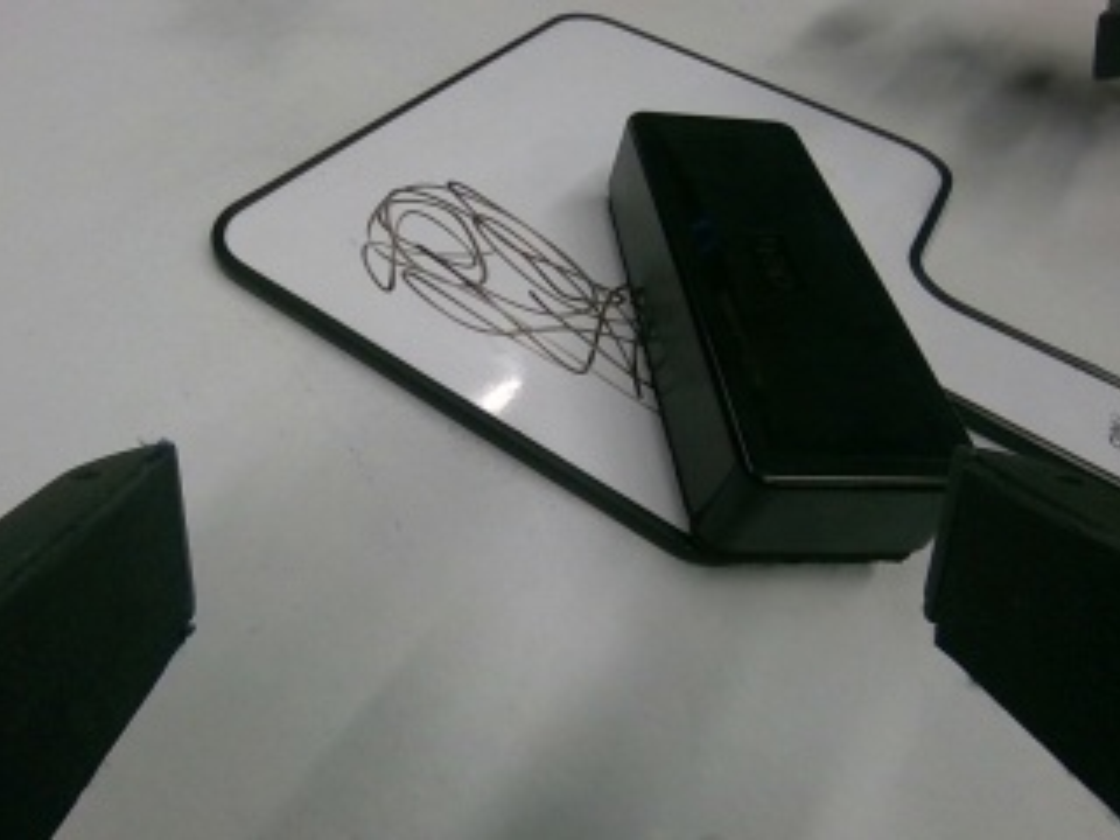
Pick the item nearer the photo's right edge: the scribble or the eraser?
The eraser
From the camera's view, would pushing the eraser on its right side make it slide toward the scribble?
Yes
